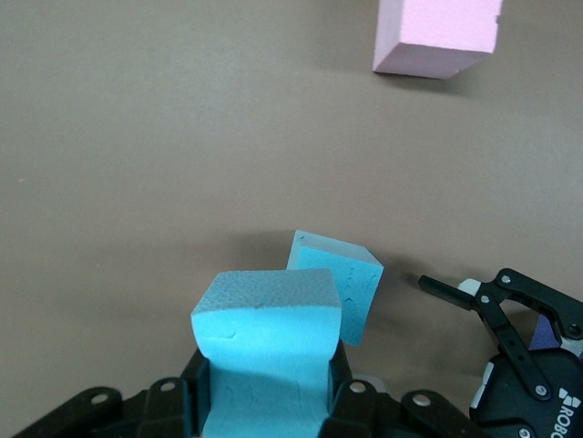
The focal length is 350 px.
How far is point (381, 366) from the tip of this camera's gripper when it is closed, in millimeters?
186

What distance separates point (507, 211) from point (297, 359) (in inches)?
9.73

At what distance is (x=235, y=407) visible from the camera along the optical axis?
5.35 inches

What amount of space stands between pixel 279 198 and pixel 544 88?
22.9 centimetres

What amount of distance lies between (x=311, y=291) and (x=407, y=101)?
0.633 ft

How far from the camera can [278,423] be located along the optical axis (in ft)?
0.451

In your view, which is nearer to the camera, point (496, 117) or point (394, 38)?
point (394, 38)

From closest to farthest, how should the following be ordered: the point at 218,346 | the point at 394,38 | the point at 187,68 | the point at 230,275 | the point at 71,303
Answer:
the point at 218,346 < the point at 230,275 < the point at 394,38 < the point at 187,68 < the point at 71,303

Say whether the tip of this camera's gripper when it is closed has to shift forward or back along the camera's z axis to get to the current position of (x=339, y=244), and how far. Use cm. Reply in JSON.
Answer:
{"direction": "forward", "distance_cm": 11.3}

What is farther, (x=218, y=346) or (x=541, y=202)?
(x=541, y=202)

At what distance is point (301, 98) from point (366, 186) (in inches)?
3.43

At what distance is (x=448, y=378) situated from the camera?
12.55 inches

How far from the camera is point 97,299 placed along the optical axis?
29.4 centimetres

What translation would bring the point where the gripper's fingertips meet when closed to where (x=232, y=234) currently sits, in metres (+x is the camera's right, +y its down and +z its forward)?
(-0.040, -0.053, 0.125)

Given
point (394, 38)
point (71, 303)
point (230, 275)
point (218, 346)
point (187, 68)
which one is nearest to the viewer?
point (218, 346)

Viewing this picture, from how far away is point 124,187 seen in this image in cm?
28.0

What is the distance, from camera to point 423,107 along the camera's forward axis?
27.8 centimetres

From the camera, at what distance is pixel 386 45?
238 millimetres

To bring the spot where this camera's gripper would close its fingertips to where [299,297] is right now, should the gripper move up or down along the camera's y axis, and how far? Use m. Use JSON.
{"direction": "up", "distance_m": 0.031}

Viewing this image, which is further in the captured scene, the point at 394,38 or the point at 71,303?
the point at 71,303

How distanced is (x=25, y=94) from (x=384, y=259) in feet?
1.016

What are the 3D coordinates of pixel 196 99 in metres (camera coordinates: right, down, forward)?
(-0.075, -0.095, 0.271)

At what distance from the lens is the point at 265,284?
0.545 feet

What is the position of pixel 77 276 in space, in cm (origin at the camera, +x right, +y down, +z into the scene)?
(-17.9, 4.5, 29.0)

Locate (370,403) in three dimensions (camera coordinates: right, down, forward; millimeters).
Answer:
(23, 55, 107)

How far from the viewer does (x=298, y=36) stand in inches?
10.48

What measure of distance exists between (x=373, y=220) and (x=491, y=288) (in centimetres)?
9.9
